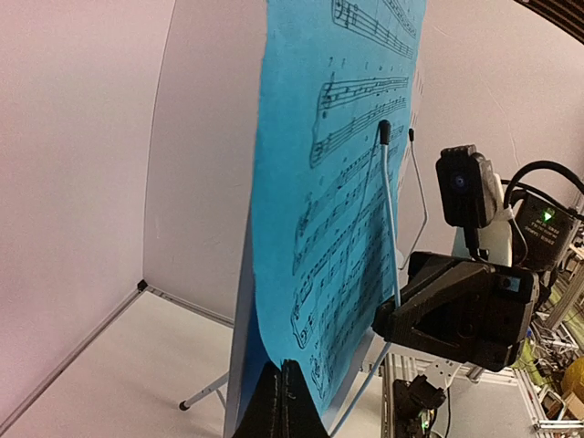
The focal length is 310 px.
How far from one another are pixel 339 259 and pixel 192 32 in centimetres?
66.1

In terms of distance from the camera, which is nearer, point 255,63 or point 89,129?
point 89,129

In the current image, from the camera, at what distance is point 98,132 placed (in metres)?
0.50

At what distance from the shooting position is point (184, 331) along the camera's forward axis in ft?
2.40

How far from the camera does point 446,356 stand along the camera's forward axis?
157 millimetres

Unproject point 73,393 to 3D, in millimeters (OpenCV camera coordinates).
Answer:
(-436, 373, 465)

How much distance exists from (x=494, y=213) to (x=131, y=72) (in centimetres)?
64.2

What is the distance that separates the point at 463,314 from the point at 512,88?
1.932 ft

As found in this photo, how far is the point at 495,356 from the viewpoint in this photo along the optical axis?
0.495 feet

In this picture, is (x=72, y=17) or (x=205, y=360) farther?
(x=205, y=360)

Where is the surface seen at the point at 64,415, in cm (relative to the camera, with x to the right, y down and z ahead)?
(-43.2, 39.7, 41.3)

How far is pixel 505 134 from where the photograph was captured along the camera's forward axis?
1.736 ft

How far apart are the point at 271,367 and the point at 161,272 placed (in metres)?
0.84

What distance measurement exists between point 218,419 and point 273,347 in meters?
0.61

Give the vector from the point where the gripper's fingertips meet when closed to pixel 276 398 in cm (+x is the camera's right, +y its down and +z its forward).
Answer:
(-0.2, -0.5, -2.3)

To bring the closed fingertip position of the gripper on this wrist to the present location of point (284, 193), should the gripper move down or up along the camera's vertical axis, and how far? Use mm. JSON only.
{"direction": "up", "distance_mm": 57}

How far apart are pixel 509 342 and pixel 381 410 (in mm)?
630

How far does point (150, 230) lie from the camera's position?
790 mm

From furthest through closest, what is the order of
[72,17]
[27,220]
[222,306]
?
[222,306] > [27,220] > [72,17]

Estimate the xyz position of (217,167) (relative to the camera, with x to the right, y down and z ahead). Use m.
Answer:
(-0.149, -0.104, 0.686)

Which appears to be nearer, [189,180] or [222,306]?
[189,180]

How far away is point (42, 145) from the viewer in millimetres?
378

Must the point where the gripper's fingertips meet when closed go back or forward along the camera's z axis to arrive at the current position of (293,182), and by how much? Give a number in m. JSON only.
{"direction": "back", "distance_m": 0.024}

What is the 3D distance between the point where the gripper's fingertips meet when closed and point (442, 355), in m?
0.12

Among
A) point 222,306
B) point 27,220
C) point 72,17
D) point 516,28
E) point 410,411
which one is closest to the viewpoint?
point 72,17

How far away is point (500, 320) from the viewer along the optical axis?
158 mm

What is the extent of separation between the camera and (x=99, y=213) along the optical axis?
1.913 feet
